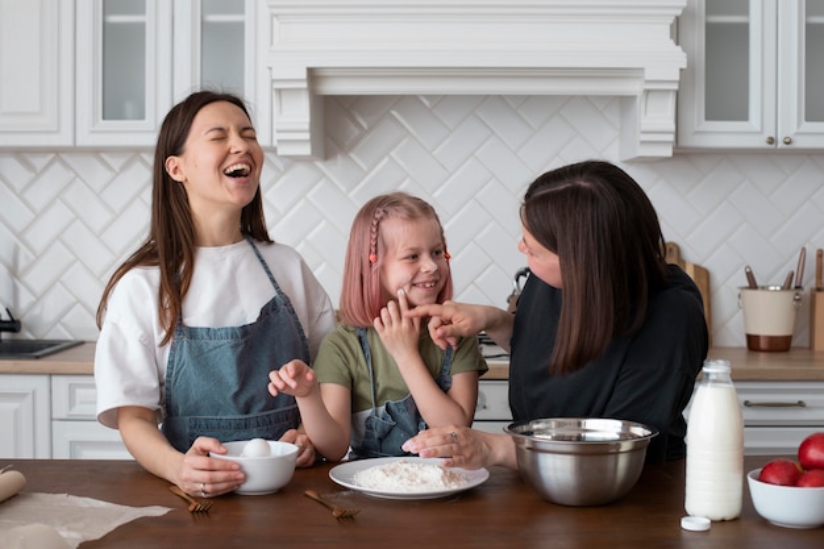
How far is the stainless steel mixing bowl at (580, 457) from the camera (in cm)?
147.1
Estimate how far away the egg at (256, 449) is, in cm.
158.6
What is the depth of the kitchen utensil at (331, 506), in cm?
143.8
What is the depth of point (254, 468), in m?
1.54
